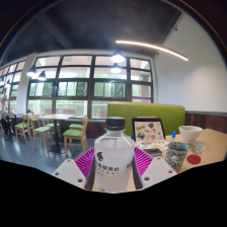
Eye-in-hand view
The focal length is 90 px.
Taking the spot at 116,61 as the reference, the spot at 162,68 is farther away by 0.4m.
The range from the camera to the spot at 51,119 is 1.5m.
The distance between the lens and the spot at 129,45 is 2.5m.
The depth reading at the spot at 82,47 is 2.5m.
